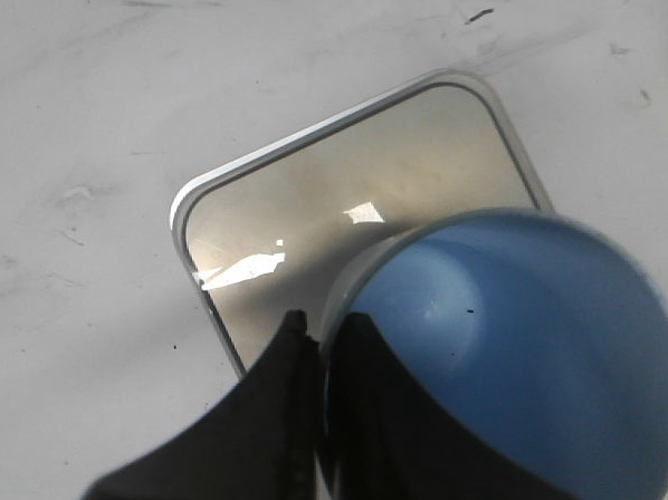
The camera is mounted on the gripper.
lens-to-pixel x=621, y=310 distance	15.7 cm
camera proximity pixel x=158, y=186 vs pixel x=356, y=316	pixel x=356, y=316
closest to lens, pixel x=583, y=18 or pixel x=140, y=474	pixel x=140, y=474
far object pixel x=384, y=489 vs pixel x=142, y=395	pixel x=142, y=395
